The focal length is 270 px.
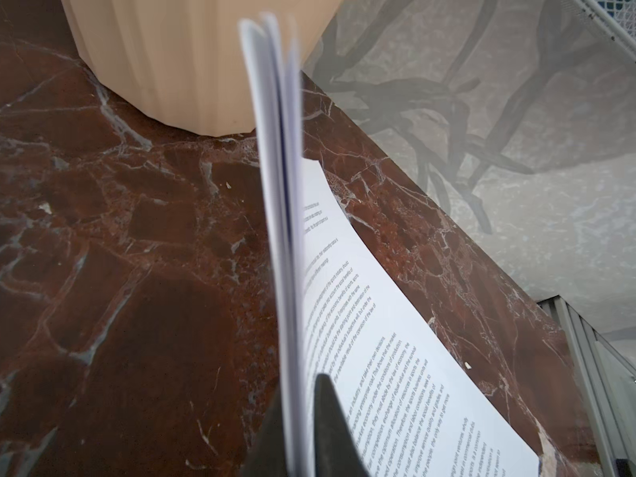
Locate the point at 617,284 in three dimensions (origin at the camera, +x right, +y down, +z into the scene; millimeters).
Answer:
(435, 62, 411)

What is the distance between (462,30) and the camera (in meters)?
0.34

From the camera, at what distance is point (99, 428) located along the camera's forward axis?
10.3 cm

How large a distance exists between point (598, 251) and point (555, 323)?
0.11 m

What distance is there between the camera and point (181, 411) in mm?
120

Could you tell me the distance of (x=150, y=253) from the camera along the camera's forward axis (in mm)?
146

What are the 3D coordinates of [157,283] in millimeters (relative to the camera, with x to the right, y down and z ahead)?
(-87, 23, 140)

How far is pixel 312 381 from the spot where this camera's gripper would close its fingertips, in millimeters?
72

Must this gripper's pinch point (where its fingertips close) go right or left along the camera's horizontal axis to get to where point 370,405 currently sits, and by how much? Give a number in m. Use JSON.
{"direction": "right", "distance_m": 0.038}

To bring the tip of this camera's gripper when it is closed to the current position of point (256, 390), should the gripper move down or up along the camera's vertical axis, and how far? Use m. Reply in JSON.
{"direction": "down", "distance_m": 0.025}

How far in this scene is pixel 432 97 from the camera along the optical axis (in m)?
0.39

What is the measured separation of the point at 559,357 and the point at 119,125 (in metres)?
0.52

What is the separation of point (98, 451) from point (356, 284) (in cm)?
17.3

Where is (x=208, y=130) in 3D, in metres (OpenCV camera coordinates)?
(-0.085, -0.078, 0.202)

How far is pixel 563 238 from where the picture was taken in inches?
15.92

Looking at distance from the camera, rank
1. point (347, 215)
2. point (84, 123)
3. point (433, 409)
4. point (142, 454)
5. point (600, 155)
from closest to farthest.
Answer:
point (142, 454) → point (84, 123) → point (433, 409) → point (347, 215) → point (600, 155)

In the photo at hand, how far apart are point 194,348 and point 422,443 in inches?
6.22

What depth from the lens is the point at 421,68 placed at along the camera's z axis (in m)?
0.38

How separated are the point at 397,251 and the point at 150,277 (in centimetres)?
22.1

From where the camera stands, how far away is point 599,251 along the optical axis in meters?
0.40

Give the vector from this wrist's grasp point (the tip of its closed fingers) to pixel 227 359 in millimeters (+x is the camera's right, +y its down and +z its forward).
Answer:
(-44, 10, 45)

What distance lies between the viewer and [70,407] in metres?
0.10

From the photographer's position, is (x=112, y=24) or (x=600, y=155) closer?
(x=112, y=24)

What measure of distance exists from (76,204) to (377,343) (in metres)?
0.21

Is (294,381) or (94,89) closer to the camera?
(294,381)

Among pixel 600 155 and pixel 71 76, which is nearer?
pixel 71 76

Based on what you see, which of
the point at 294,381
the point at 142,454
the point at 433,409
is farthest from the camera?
the point at 433,409
